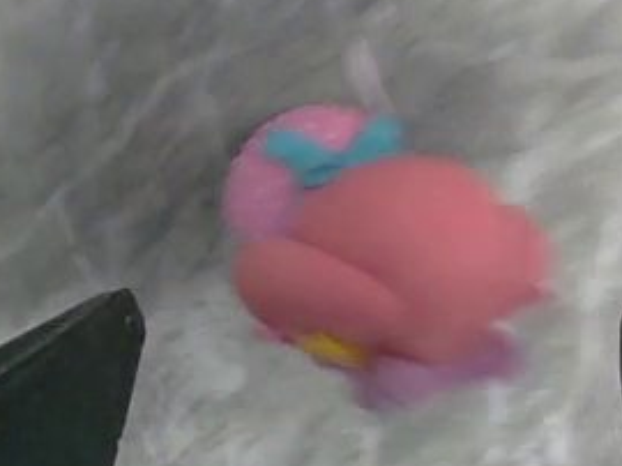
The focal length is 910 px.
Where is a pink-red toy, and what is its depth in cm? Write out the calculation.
Location: (385, 264)
Endpoints: (311, 355), (449, 162)
Size in the image = sqrt((449 - 311)^2 + (355 - 162)^2) = 237 px
Physical size ≈ 4.0 cm
Depth = focal length * physical size / size in the image = 910 * 4.0 / 237 = 15.4 cm
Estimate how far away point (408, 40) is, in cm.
19.2
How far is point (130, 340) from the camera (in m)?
0.148
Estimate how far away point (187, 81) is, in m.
0.174
